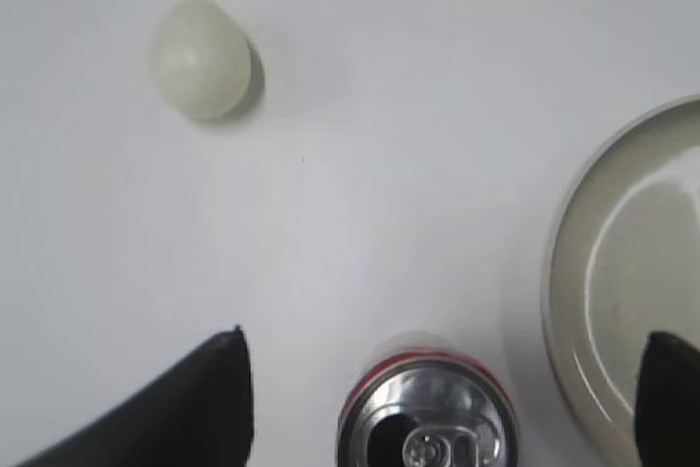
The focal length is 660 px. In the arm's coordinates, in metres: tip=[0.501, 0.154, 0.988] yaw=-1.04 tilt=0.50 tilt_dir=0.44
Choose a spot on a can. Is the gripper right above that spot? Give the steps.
Can: pixel (427, 431)
Where the gripper would land: (425, 344)
Error right in the picture ≈ 0.001 m
Error up in the picture ≈ -0.025 m
Picture right, in the arm's axes = (cos(yaw), sin(yaw)) = (cos(-1.04), sin(-1.04)) = (0.506, -0.862)
Picture up, in the arm's axes = (-sin(yaw), cos(yaw)) = (0.862, 0.506)
Move = error right × picture right + error up × picture up = 0.001 × (0.506, -0.862) + (-0.025) × (0.862, 0.506) = (-0.021, -0.014) m
Target = tip + move = (0.501, 0.154) + (-0.021, -0.014) = (0.480, 0.140) m
Distance to move = √((-0.021)² + (-0.014)²) = 0.025 m
Lined up (within 0.02 m)? 0.025 ≥ 0.02, so no
